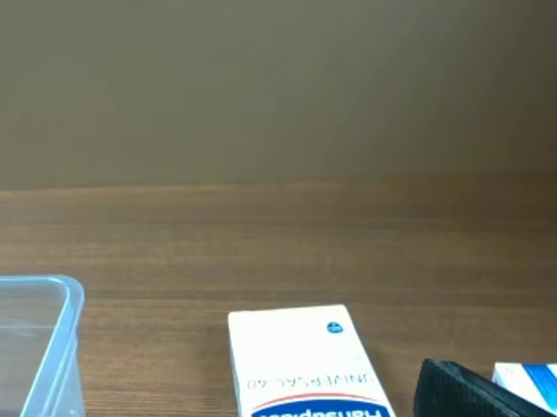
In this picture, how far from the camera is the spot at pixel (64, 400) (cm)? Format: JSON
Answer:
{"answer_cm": 26.1}
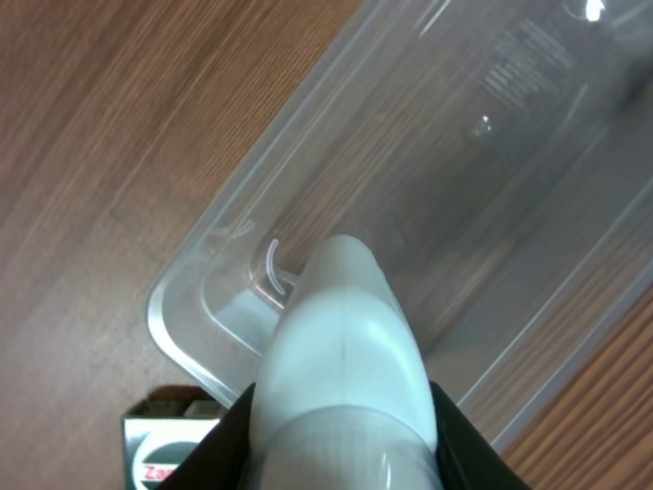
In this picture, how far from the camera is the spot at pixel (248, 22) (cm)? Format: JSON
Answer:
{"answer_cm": 23.9}
